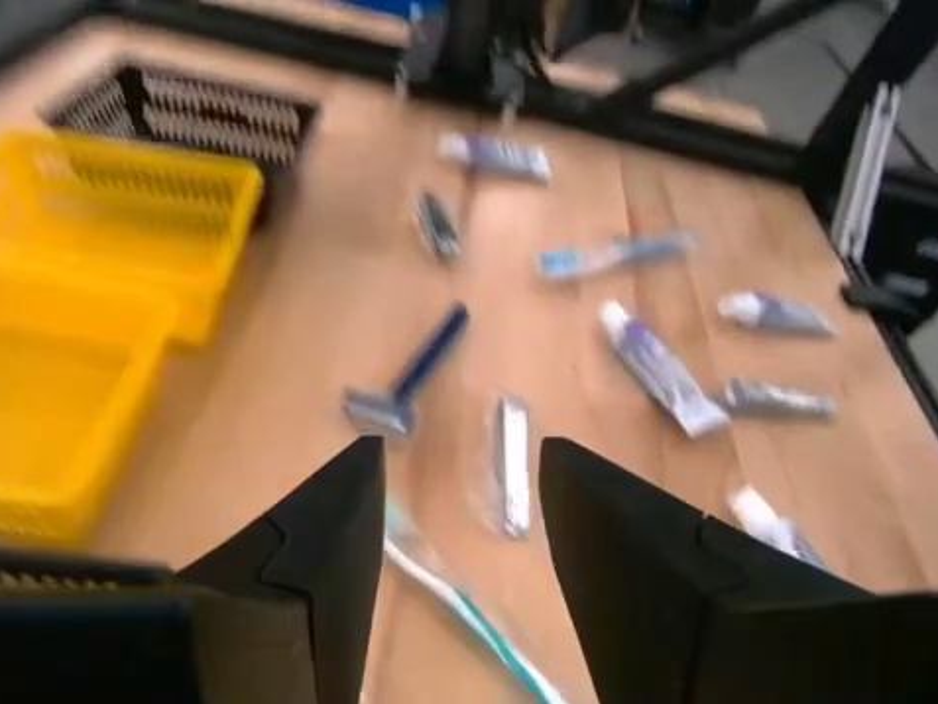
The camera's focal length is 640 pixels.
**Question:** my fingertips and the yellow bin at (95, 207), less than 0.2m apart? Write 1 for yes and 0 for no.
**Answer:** 0

